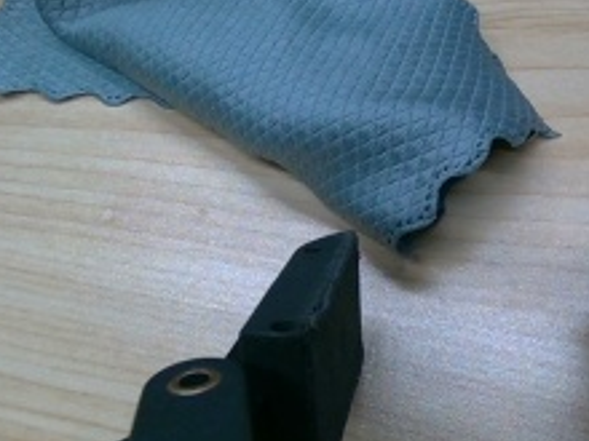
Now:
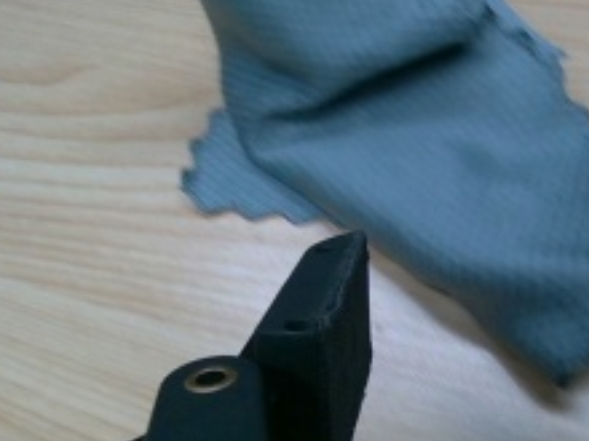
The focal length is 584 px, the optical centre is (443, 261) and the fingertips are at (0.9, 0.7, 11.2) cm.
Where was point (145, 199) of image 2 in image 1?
out of view
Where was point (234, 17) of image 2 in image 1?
out of view
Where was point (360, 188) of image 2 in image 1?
[174, 50]
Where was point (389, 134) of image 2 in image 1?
out of view
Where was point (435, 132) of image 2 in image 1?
out of view
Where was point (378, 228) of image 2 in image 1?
[194, 92]
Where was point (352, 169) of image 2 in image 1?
[166, 31]
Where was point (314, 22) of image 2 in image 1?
out of view
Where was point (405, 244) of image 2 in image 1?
[223, 106]
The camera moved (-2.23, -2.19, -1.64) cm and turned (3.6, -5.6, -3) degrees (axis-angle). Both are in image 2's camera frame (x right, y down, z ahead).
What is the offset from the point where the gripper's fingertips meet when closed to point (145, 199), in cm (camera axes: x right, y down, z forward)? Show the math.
Same point in image 1: out of view, so can't triangulate
Depth ≈ 17.3 cm
Right of the camera = (x - centre x) × depth / focal length = (145 - 443) × 17.3 / 584 = -8.8 cm
Down from the camera = (y - centre y) × depth / focal length = (199 - 261) × 17.3 / 584 = -1.8 cm
Offset = (right, down, depth) - fingertips = (-8.8, -1.8, 17.3) - (0.9, 0.7, 11.2) = (-9.7, -2.5, 6.1) cm
Between the fingers? no
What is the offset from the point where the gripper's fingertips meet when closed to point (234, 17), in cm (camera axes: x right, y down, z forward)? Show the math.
Same point in image 1: out of view, so can't triangulate
Depth ≈ 15.9 cm
Right of the camera = (x - centre x) × depth / focal length = (234 - 443) × 15.9 / 584 = -5.7 cm
Down from the camera = (y - centre y) × depth / focal length = (17 - 261) × 15.9 / 584 = -6.6 cm
Offset = (right, down, depth) - fingertips = (-5.7, -6.6, 15.9) - (0.9, 0.7, 11.2) = (-6.6, -7.3, 4.7) cm
Between the fingers? no
